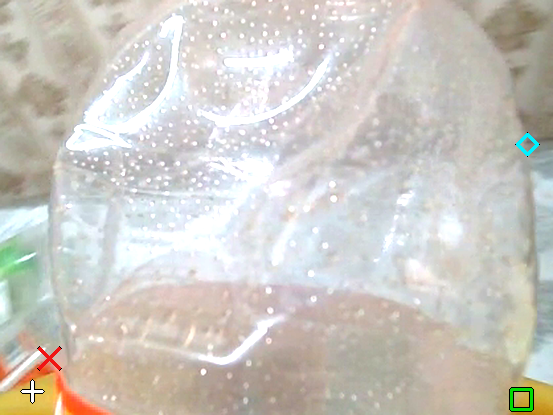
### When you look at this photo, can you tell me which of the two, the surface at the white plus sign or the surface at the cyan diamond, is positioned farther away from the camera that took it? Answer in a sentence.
It would be the surface at the cyan diamond.

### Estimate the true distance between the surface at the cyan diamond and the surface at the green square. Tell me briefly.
65.8cm or so.

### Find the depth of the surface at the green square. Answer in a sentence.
The surface at the green square sits about 7.3cm away.

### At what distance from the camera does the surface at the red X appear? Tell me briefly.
Estimated at 53.0cm.

